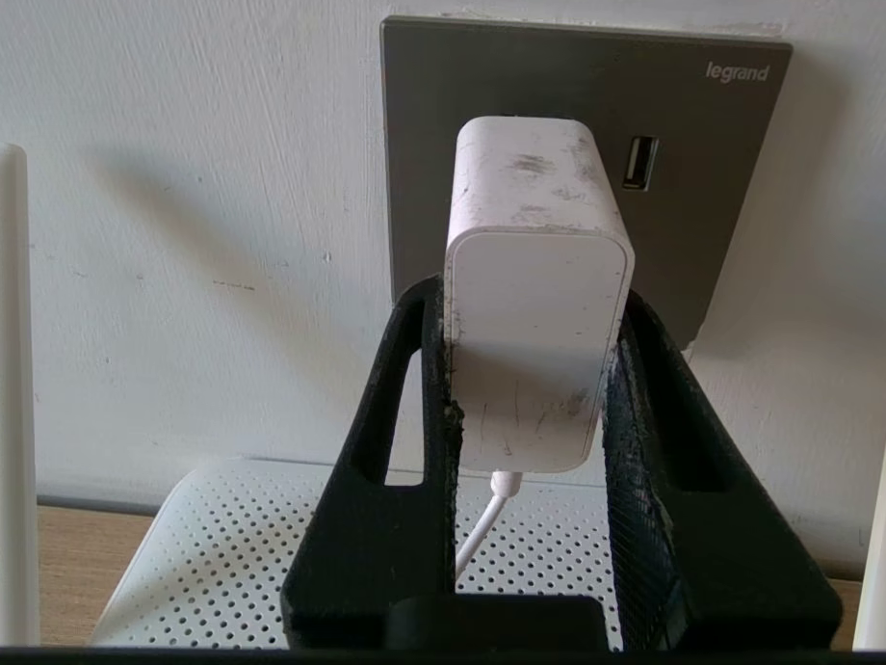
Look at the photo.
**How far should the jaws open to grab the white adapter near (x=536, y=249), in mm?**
29mm

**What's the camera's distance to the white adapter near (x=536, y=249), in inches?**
3.8in

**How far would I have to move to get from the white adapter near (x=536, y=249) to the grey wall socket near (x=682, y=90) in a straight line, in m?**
0.063m

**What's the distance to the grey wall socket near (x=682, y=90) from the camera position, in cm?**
13.3cm

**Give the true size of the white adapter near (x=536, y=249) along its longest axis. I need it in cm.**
7.1cm

